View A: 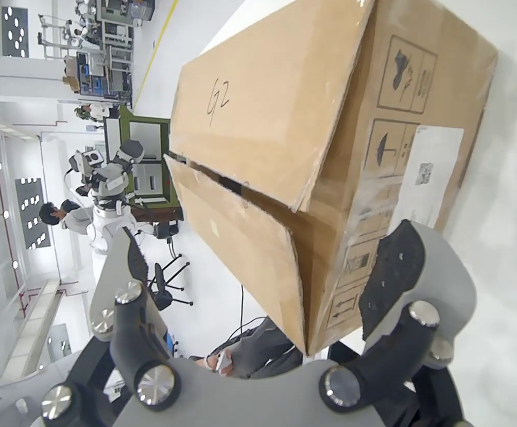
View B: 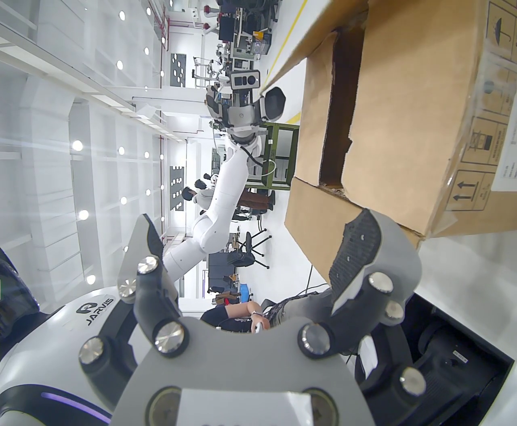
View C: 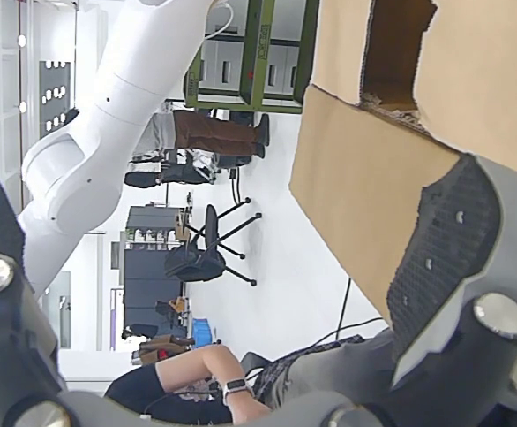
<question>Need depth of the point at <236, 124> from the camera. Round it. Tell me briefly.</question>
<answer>Close to 3.3 metres.</answer>
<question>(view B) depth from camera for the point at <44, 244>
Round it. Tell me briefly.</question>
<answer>That's 3.1 metres.</answer>
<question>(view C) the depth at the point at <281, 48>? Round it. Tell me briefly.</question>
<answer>It's 2.2 metres away.</answer>
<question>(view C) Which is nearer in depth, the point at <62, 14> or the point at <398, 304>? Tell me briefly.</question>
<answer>Pretty sure it's the point at <398, 304>.</answer>
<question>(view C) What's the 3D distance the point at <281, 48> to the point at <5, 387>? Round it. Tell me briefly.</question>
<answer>That's roughly 2.3 metres.</answer>
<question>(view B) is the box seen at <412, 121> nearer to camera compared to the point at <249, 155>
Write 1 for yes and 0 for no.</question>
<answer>1</answer>
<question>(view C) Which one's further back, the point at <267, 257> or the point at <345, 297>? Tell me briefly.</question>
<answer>The point at <267, 257> is more distant.</answer>
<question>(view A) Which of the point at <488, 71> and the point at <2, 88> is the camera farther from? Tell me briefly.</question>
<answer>The point at <2, 88>.</answer>
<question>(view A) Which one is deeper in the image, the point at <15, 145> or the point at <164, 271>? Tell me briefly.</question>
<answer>The point at <15, 145> is deeper.</answer>
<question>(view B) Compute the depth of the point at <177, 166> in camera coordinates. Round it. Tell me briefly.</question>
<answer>6.5 metres, roughly.</answer>
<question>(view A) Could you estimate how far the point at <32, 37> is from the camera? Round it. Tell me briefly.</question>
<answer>That's 4.6 metres.</answer>
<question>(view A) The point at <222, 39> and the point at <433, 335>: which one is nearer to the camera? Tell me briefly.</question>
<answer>I'd say the point at <433, 335>.</answer>
